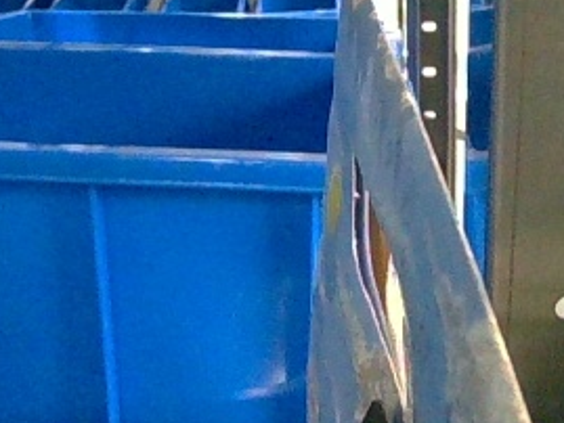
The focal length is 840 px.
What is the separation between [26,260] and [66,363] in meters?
0.055

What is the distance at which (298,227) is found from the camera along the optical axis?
37.3 centimetres

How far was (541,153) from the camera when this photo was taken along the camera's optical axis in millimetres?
202

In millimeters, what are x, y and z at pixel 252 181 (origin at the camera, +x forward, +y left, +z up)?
(367, 12, 13)

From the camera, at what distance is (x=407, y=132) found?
0.100 m

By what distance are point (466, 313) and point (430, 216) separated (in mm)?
14

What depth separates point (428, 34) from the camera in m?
0.806

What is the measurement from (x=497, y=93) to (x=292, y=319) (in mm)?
214

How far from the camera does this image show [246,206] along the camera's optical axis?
1.224 feet

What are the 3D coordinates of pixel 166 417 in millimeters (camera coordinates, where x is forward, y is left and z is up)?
(416, 56, -103)

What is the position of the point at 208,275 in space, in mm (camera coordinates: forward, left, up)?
(387, 33, -30)

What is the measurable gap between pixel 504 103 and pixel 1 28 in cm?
83.6

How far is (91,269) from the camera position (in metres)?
0.392

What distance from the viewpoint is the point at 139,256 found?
387 mm

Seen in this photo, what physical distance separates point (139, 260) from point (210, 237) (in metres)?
0.036

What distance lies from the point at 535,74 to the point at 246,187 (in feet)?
0.625

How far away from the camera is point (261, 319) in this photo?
39.2cm

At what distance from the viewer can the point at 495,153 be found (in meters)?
0.205
